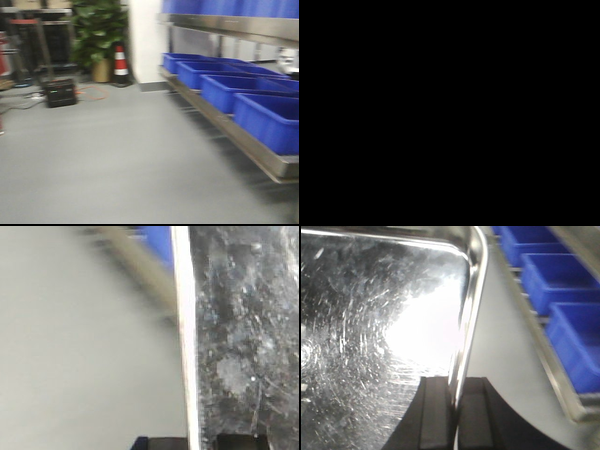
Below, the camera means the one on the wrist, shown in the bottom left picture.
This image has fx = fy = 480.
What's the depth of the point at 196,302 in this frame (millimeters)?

150 millimeters

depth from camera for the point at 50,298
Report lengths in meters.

1.724 meters

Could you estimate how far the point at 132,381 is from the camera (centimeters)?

140.4 centimeters

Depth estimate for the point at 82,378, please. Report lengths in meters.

1.391 meters

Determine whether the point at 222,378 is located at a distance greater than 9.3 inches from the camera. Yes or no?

No

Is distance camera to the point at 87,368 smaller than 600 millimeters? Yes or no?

No

